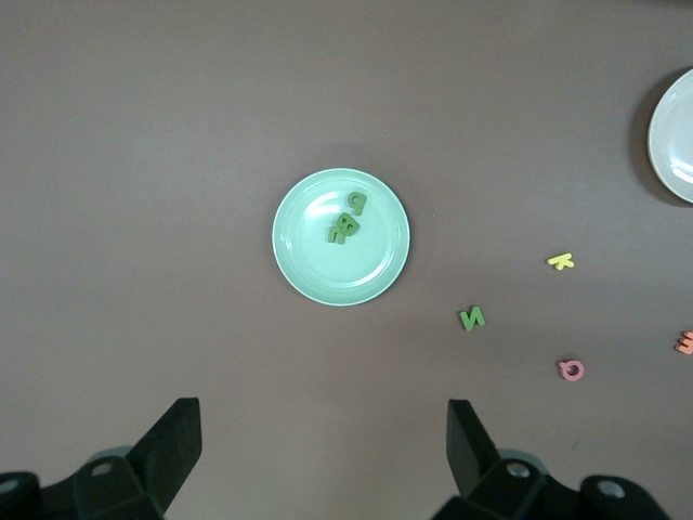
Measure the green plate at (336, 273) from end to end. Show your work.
True size ≈ 20.0 cm
Opposite edges: (340, 168), (340, 304)
Size in pixels = 304 - 168 = 136 px
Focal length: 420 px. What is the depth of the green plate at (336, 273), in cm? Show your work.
Distance = focal length * true size / size in pixels = 420 * 20.0 / 136 = 61.8 cm
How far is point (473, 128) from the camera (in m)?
0.610
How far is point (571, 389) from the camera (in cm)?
64.7
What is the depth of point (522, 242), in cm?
62.5
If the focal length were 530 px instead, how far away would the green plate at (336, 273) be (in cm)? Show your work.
Distance = focal length * true size / size in pixels = 530 * 20.0 / 136 = 77.9 cm
